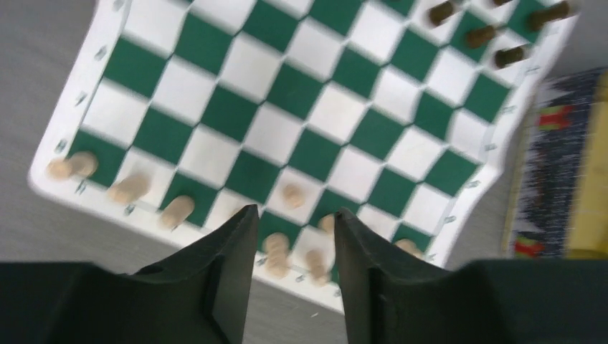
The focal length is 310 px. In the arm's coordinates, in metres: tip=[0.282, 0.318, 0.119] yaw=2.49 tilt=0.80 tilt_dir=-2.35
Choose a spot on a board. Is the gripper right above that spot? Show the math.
Board: pixel (239, 98)
Going straight down, the gripper lands at: (280, 187)
Offset right in the picture ≈ -0.031 m
Offset up in the picture ≈ 0.070 m
Picture right, in the arm's axes = (cos(yaw), sin(yaw)) = (cos(2.49), sin(2.49)) = (-0.795, 0.606)
Picture up, in the arm's axes = (-sin(yaw), cos(yaw)) = (-0.606, -0.795)
Move = offset right × picture right + offset up × picture up = -0.031 × (-0.795, 0.606) + 0.070 × (-0.606, -0.795) = (-0.018, -0.074) m
Goal = tip + move = (0.282, 0.318) + (-0.018, -0.074) = (0.264, 0.244) m
Distance to move = √((-0.018)² + (-0.074)²) = 0.076 m
Lined up (within 0.02 m)? 0.076 ≥ 0.02, so no
